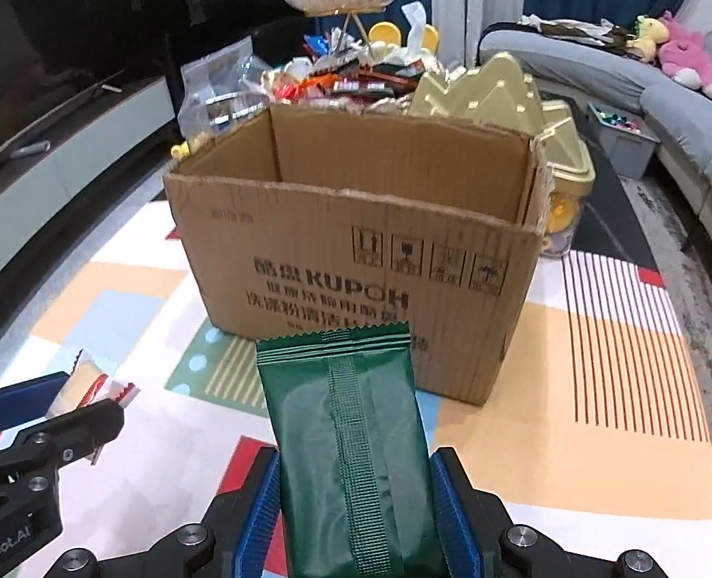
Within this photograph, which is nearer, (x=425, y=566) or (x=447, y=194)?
(x=425, y=566)

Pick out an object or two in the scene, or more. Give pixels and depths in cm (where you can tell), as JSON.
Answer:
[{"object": "dark green snack packet", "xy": [351, 461], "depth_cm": 10.9}, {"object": "dark TV cabinet", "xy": [17, 88]}, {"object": "gold tin", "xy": [491, 88], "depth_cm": 34.1}]

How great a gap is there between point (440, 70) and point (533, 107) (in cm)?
27.3

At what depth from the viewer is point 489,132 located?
288mm

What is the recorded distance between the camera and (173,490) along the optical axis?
0.24 metres

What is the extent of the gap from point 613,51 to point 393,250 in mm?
2198

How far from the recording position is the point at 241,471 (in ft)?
0.83

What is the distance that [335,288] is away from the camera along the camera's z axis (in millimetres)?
249

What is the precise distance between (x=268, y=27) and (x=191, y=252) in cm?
202.2

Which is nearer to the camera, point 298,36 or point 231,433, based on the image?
point 231,433

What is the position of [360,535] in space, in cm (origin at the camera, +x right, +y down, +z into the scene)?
(0.1, 6.5, 9.6)

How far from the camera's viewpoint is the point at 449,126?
29.8 cm

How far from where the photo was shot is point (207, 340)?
1.121 feet

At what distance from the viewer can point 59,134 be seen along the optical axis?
3.737ft

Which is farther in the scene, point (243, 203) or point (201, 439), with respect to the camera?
point (201, 439)

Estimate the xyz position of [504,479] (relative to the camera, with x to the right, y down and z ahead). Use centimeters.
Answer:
(9.9, 12.3, 23.8)

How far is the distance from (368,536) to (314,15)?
2.137ft

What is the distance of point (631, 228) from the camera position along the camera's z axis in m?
0.45
